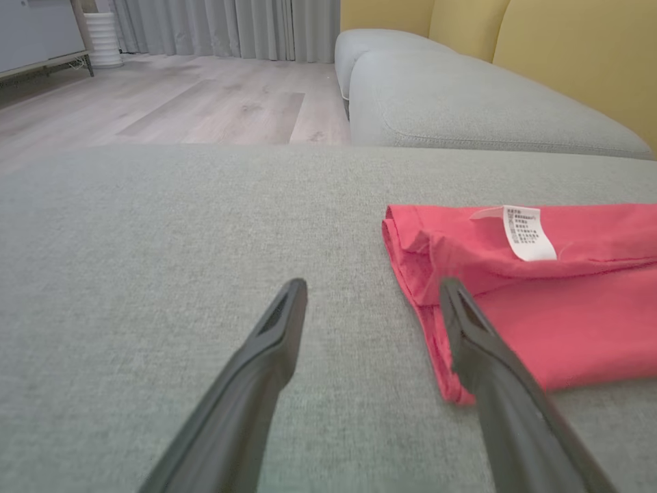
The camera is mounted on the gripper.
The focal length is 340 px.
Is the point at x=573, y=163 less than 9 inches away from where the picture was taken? No.
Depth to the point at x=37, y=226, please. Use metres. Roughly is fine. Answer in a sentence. In camera coordinates, the point at x=37, y=226 has a depth of 0.25 metres.
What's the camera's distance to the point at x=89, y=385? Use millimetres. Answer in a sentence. The point at x=89, y=385 sits 147 millimetres from the camera.
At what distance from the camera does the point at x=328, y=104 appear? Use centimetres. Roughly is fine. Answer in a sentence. Measured from the camera, the point at x=328, y=104 is 200 centimetres away.
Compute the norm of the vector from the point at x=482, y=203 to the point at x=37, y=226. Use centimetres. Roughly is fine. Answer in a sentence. distance from the point at x=482, y=203 to the point at x=37, y=226 is roughly 32 centimetres
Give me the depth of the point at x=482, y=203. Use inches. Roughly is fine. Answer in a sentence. The range from the camera to the point at x=482, y=203 is 10 inches.
